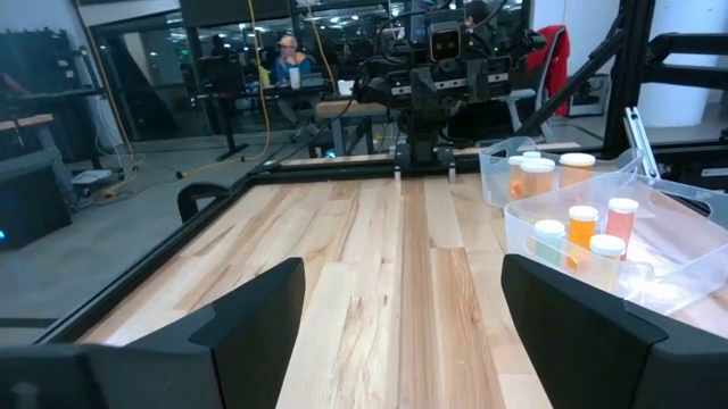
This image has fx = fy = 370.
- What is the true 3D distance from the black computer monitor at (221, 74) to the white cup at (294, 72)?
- 69.5 centimeters.
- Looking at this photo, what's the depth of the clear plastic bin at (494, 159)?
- 55.4 centimeters.
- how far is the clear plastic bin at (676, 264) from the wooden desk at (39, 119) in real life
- 333.7 centimeters.
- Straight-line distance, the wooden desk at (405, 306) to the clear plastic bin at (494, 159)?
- 29.5 centimeters.
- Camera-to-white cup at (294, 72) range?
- 329.2 centimeters.
